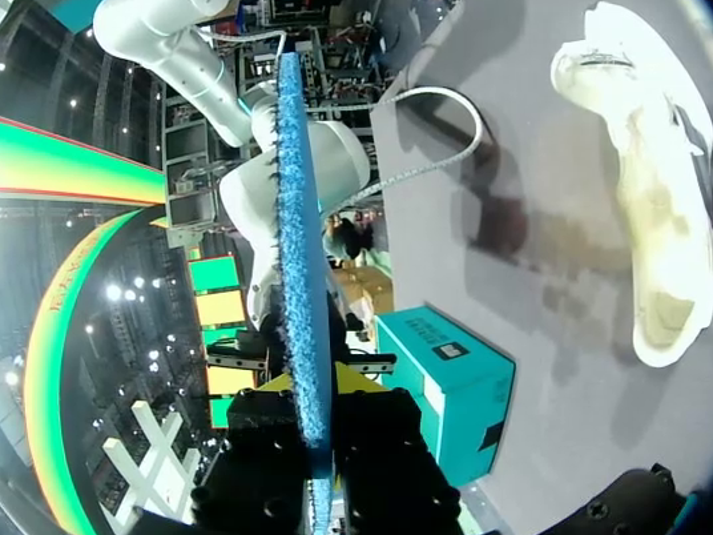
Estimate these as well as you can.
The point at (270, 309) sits 20 cm from the camera.
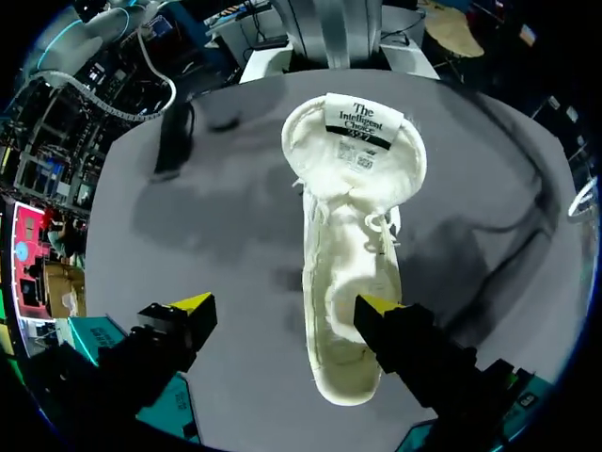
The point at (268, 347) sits 23 cm from the camera.
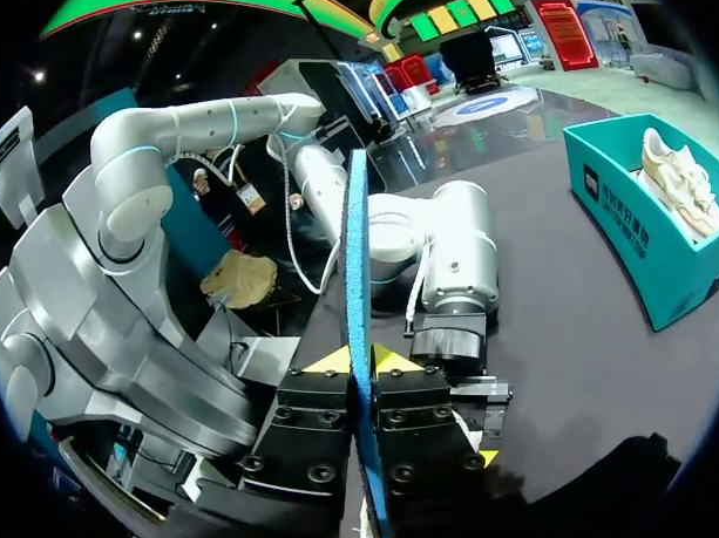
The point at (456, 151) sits 287 cm from the camera.
